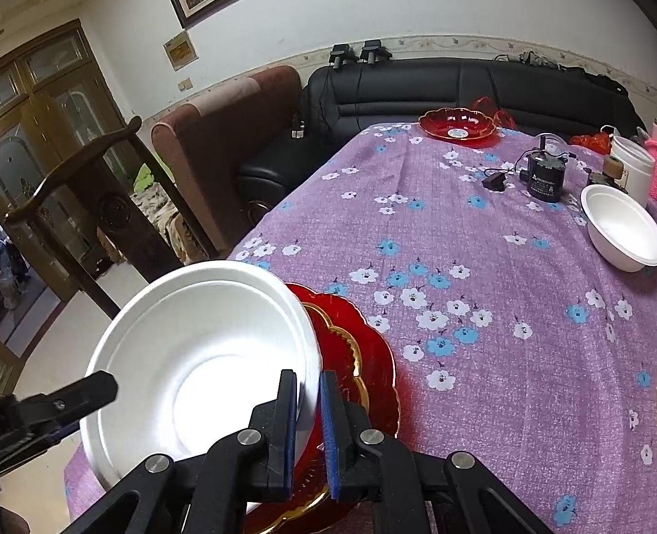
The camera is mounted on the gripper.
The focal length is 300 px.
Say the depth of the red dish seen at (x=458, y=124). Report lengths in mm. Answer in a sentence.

The depth is 552mm.

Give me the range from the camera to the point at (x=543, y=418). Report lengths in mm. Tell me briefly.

Looks like 154mm.

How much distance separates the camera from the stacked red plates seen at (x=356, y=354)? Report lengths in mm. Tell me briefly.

150mm or so.

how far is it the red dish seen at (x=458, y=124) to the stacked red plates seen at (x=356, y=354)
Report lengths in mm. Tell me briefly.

Looks like 603mm.

